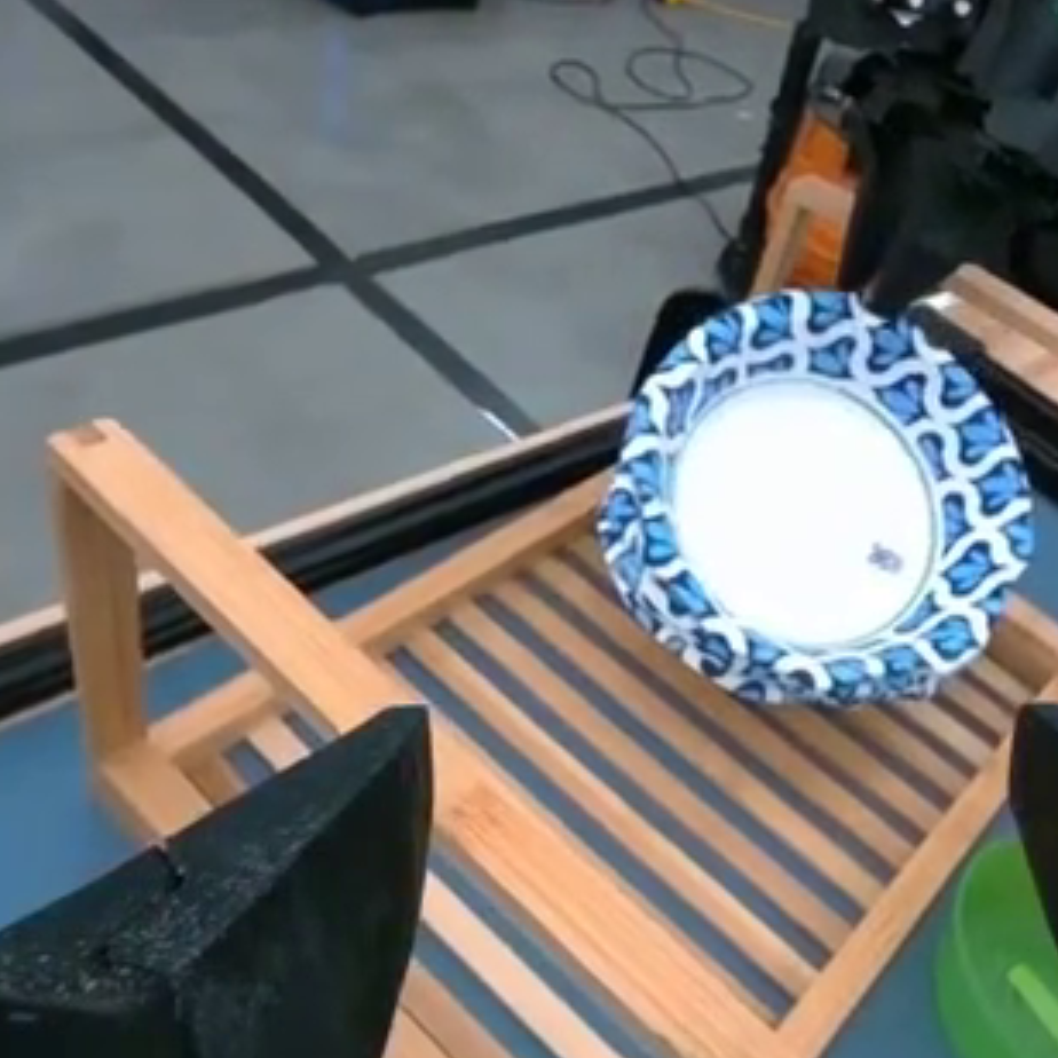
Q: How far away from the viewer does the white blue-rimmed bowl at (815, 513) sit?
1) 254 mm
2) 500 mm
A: 2) 500 mm
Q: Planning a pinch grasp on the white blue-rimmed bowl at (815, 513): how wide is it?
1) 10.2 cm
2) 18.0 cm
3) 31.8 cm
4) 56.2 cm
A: 2) 18.0 cm
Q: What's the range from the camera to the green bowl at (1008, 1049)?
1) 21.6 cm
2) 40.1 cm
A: 2) 40.1 cm
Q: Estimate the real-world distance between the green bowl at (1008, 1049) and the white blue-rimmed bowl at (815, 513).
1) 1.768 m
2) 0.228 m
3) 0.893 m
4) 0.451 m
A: 2) 0.228 m
